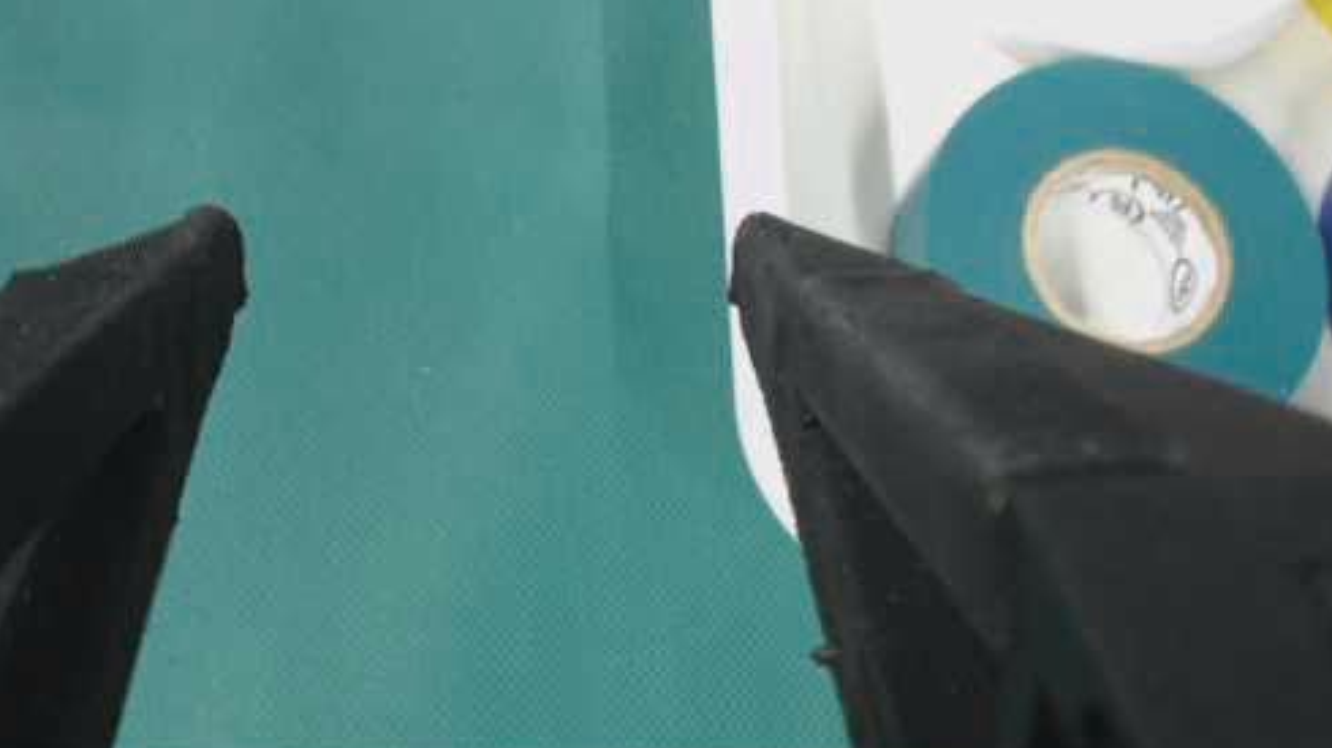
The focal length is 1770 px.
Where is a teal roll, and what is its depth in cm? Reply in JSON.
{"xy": [1004, 186], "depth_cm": 30.5}
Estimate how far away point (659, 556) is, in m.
0.301
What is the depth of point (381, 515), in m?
0.298
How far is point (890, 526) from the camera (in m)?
0.127
